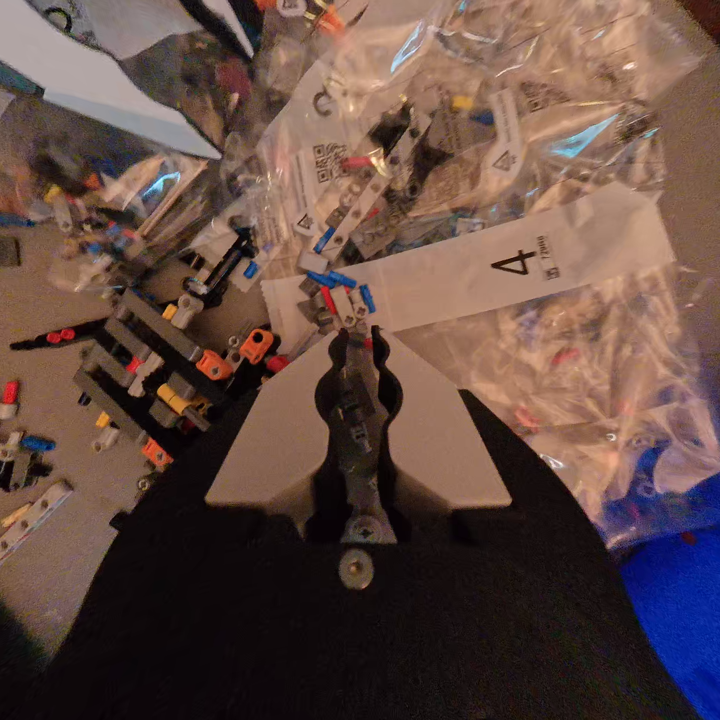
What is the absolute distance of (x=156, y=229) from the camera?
6.49 inches

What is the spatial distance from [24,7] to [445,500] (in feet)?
0.610

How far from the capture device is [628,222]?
0.132 m

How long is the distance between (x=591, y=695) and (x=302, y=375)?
87 mm

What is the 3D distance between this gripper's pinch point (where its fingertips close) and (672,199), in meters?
0.184

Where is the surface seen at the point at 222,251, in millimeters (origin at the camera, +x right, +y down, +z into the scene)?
(-76, -60, 167)

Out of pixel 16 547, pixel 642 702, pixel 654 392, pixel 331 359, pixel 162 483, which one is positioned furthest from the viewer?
pixel 16 547

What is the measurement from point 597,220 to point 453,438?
0.132 m

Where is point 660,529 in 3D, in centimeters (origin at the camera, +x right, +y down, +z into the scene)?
(13.4, 7.6, 13.5)

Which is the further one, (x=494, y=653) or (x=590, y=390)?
(x=590, y=390)

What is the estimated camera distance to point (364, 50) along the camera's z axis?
149mm

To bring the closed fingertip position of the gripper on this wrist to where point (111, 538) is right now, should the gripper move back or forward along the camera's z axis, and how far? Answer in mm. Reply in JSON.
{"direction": "forward", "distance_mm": 21}

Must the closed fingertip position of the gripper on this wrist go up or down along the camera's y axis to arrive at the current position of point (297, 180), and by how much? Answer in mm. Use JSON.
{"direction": "up", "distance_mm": 76}

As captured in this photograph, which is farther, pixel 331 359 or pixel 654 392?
pixel 654 392

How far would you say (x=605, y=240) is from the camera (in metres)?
0.135

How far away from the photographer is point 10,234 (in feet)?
0.576

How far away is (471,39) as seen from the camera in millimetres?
140

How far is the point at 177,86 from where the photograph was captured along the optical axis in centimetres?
15.2

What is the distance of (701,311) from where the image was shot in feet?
0.536

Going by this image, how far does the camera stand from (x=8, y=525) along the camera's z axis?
0.561 feet

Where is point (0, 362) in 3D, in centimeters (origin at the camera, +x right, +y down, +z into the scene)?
(-20.9, 0.2, 17.6)

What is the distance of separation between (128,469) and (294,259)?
153mm

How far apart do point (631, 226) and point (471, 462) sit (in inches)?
5.38

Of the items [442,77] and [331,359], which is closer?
[331,359]

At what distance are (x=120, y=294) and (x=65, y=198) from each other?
0.067 meters

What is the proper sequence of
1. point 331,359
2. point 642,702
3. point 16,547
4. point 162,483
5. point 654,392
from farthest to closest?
point 16,547 → point 654,392 → point 331,359 → point 162,483 → point 642,702

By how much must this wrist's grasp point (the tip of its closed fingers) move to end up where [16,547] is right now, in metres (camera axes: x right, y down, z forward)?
(-0.196, 0.122, 0.019)
